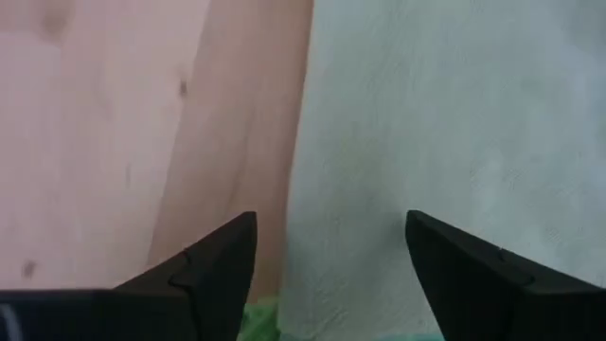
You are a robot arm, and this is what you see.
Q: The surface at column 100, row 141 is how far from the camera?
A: 11.4 centimetres.
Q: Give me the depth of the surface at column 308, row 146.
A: 12.8 centimetres.
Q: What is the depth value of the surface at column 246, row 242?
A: 9.0 centimetres.
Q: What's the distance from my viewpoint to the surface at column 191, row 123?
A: 12.3 centimetres.
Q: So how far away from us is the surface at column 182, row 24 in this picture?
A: 12.3 centimetres.
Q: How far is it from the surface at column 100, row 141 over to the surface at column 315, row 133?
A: 8.3 centimetres.
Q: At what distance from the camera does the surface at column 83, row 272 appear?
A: 11.1 centimetres.
